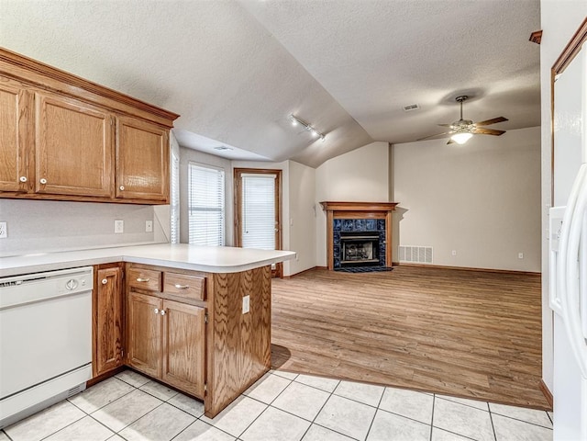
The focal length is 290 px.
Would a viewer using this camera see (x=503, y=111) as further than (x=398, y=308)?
Yes

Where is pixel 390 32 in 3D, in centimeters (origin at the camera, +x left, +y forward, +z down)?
(-87, 257, -168)

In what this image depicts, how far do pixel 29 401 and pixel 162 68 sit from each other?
249cm

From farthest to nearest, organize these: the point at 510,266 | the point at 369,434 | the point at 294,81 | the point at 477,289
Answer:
the point at 510,266 → the point at 477,289 → the point at 294,81 → the point at 369,434

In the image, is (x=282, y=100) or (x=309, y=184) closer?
(x=282, y=100)

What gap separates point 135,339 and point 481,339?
10.2 ft

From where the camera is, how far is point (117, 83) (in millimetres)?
2361

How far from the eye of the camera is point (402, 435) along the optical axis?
5.21ft

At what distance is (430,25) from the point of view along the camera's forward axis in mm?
2480

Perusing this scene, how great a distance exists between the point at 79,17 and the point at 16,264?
62.2 inches

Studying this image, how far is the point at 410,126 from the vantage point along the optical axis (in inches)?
214

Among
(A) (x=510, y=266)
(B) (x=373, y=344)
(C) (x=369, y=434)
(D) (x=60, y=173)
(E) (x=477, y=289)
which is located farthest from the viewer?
(A) (x=510, y=266)

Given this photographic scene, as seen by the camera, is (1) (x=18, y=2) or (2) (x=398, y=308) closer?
(1) (x=18, y=2)

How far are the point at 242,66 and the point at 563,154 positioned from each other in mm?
2550

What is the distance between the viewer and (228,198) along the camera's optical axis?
203 inches

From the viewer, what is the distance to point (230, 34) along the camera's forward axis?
7.82 feet

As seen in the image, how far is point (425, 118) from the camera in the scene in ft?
16.4

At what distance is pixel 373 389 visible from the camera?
2016 mm

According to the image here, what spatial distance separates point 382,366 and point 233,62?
2.96 meters

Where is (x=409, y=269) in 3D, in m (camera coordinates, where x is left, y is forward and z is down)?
(-2.57, 6.36, 1.09)

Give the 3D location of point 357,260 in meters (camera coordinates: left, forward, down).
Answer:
(-1.49, 6.68, 0.93)

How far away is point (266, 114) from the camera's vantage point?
12.2ft

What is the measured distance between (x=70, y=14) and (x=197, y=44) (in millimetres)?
834
